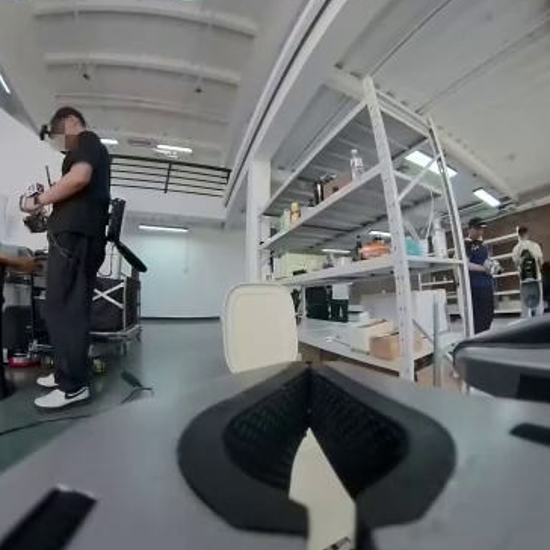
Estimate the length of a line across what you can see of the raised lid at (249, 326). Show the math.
True size: about 18.1 cm
Edges: (222, 329), (295, 322)
Size in the image = sqrt((295 - 222)^2 + (329 - 322)^2) = 73 px
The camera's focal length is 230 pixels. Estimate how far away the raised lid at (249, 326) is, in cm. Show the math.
Depth = focal length * true size / size in the image = 230 * 18.1 / 73 = 57.0 cm
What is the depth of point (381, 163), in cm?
94.0
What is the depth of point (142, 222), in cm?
387.9
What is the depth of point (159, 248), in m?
3.965
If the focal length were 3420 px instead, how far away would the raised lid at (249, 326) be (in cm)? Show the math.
Depth = focal length * true size / size in the image = 3420 * 18.1 / 73 = 848.0 cm
